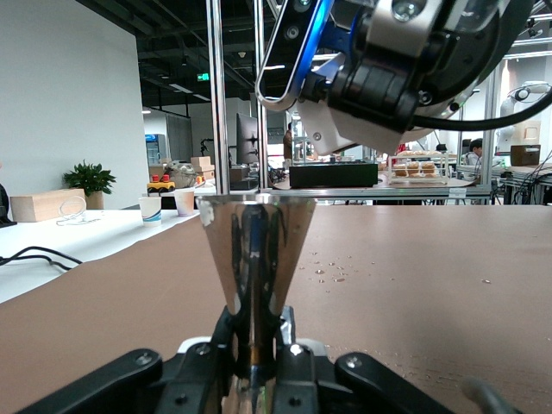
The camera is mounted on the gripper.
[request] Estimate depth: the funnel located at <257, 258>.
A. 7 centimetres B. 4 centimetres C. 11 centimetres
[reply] C.
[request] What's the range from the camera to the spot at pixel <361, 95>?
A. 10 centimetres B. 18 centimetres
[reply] B.
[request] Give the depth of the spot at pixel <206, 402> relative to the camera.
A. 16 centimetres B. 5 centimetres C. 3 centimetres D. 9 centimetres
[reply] D.
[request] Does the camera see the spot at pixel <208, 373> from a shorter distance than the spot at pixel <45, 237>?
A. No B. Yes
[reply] B.
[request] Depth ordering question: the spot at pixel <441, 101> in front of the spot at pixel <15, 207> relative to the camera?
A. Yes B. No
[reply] A.
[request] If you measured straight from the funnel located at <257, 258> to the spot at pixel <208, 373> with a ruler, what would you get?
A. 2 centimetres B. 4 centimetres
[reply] B.
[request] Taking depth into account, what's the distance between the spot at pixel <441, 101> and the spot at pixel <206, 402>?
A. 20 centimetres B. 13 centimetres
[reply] A.
